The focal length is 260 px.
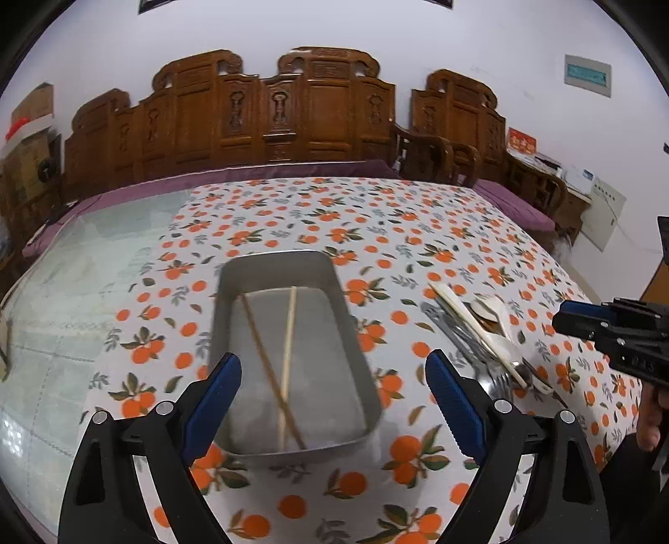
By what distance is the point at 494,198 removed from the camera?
37.35 inches

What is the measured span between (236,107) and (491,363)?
54.59 inches

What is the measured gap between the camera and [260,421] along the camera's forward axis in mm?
190

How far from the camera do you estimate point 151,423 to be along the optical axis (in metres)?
0.056

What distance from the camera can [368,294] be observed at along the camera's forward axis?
31.9 centimetres

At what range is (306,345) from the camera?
0.833 ft

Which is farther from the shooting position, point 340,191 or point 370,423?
point 340,191

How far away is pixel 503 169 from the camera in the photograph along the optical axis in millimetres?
1270

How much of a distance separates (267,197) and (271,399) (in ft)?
1.463

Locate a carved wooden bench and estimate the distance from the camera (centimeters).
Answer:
(267, 109), 102.1 centimeters

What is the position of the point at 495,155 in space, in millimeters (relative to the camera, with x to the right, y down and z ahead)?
(1027, -826, 1248)

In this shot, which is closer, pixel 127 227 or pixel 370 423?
pixel 370 423

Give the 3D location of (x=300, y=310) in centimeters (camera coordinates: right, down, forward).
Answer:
(-3.7, 2.9, 28.8)

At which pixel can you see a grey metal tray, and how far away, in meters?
[324, 363], 0.240 meters

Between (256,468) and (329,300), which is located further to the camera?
(329,300)

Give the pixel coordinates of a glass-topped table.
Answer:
(84, 272)

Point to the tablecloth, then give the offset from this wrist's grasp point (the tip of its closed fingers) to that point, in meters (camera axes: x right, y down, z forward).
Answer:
(334, 218), offset (0.001, -0.159, 0.339)

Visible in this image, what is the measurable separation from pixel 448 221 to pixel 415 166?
1.900ft

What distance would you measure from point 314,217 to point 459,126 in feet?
4.315

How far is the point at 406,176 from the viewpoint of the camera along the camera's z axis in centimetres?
103.6

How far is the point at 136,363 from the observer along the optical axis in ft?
0.693
